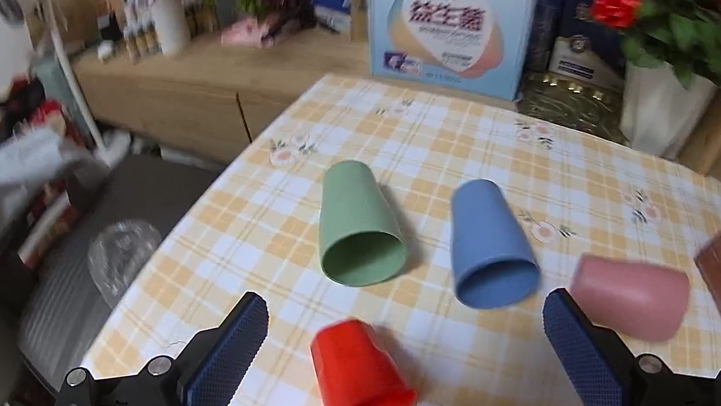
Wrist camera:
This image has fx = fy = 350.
Judging by eye, the blue cup at (513, 278) is 11.2 inches from the camera.
The actual length of the green cup at (364, 250) is close to 4.5 inches.
The 3D distance between the red cup at (364, 389) and the blue cup at (513, 278) comes to 6.5 inches.
Taking its longest dimension, the blue cup at (513, 278) measures about 4.5 inches.
The breadth of the green cup at (364, 250) is about 2.5 inches.
Looking through the camera, the green cup at (364, 250) is about 12.1 inches away.
The width of the blue cup at (513, 278) is 2.4 inches.
